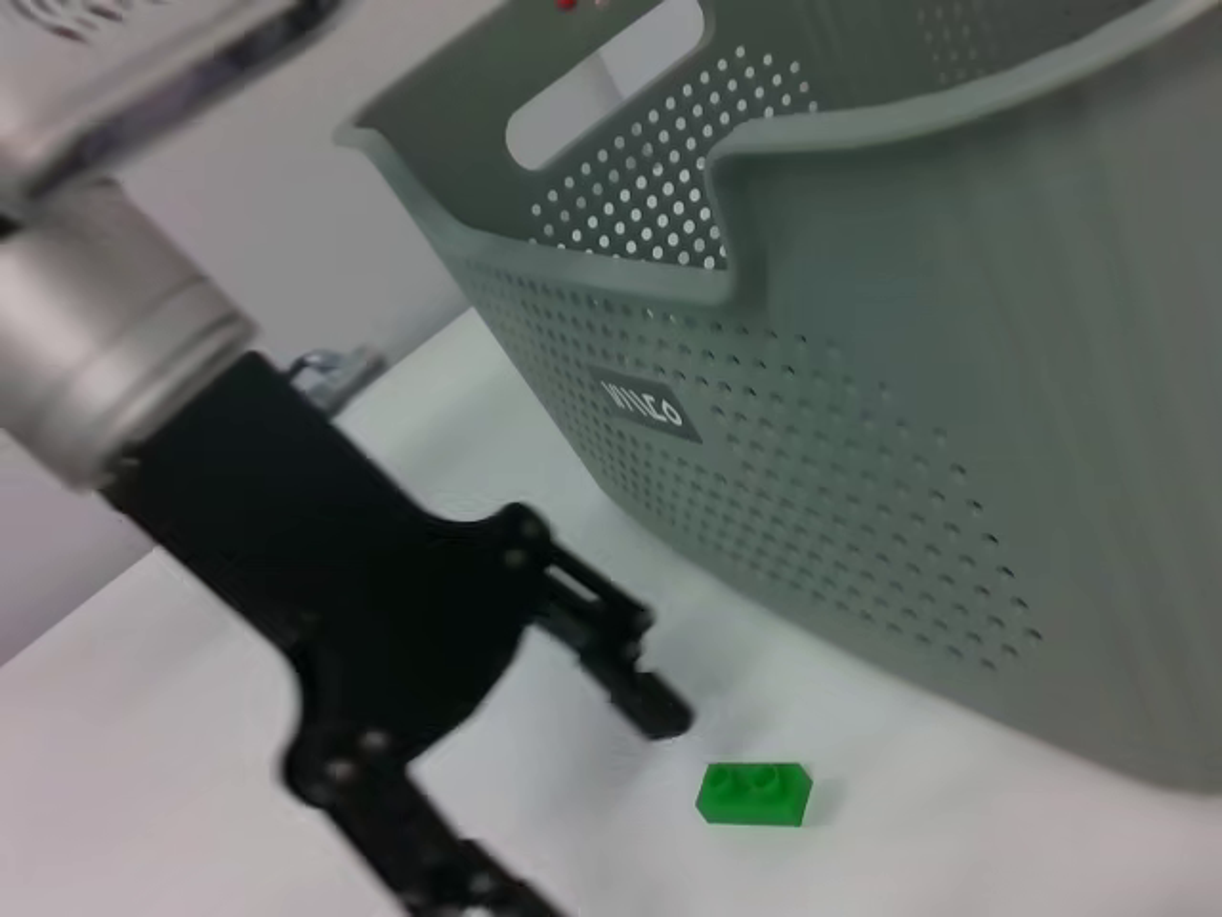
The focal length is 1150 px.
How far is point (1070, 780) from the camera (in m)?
0.300
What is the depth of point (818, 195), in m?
0.203
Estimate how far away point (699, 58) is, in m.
0.511
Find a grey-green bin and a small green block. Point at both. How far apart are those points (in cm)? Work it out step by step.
Grey-green bin: pixel (898, 383), depth: about 23.2 cm
Small green block: pixel (755, 791), depth: about 33.8 cm
Offset across the image: about 11.3 cm
Depth offset = 33.8 - 23.2 = 10.6 cm
Straight-line distance = sqrt(offset across the image^2 + depth offset^2) = sqrt(11.3^2 + 10.6^2) = 15.5 cm
